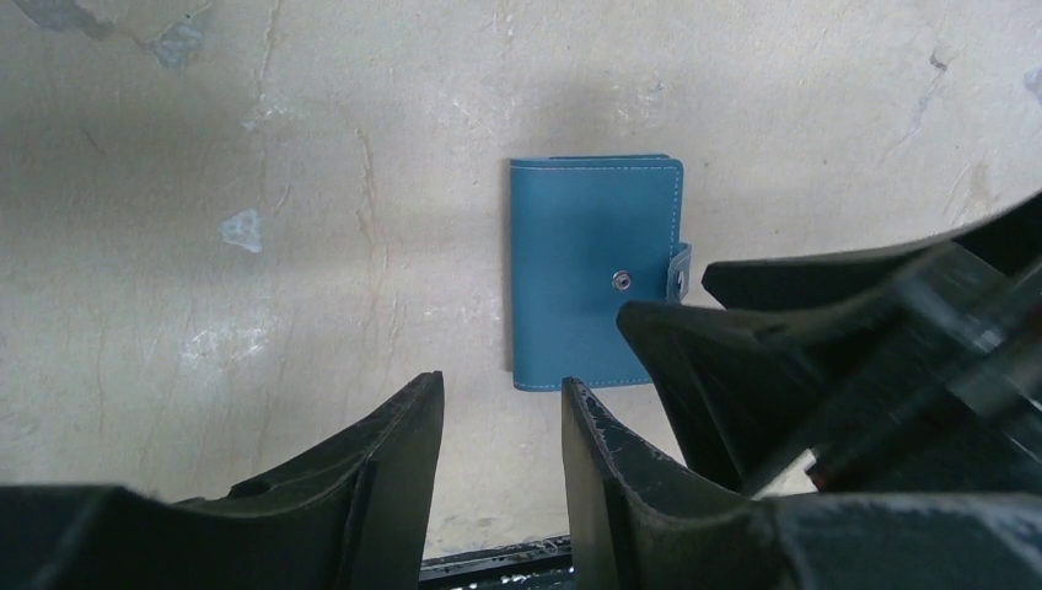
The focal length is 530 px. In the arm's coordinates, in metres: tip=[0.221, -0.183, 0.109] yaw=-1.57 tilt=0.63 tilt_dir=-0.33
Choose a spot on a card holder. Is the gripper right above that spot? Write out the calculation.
Card holder: pixel (599, 252)
Where the gripper would land: (459, 297)
Gap right in the image ≈ 0.062 m
Gap up in the image ≈ 0.022 m
Image right, in the arm's axes = (cos(yaw), sin(yaw)) = (cos(-1.57), sin(-1.57)) = (0.001, -1.000)
Image up, in the arm's axes = (-sin(yaw), cos(yaw)) = (1.000, 0.001)
Move = gap right × image right + gap up × image up = 0.062 × (0.001, -1.000) + 0.022 × (1.000, 0.001) = (0.022, -0.062) m
Target = tip + move = (0.221, -0.183) + (0.022, -0.062) = (0.243, -0.245) m
Distance to move = √(0.022² + (-0.062)²) = 0.066 m
Lined up (within 0.02 m)? 0.066 ≥ 0.02, so no
